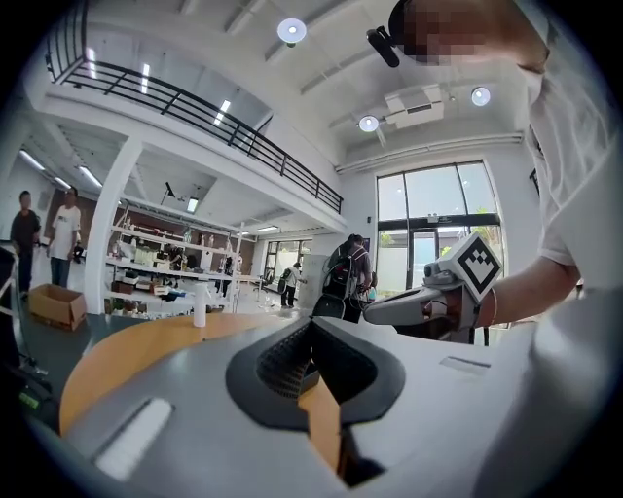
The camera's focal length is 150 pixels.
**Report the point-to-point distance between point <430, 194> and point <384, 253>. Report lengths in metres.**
2.30 m.

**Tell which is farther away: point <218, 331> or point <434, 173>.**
Point <434, 173>.

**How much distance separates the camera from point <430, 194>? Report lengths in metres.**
3.49 m.

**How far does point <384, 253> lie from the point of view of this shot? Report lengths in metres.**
4.20 m.

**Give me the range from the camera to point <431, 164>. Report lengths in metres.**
3.40 m.

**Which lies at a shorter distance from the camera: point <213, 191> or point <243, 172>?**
Point <243, 172>.

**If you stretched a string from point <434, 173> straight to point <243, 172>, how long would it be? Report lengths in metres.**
5.16 m.

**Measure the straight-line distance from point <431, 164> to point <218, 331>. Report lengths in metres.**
5.78 m.

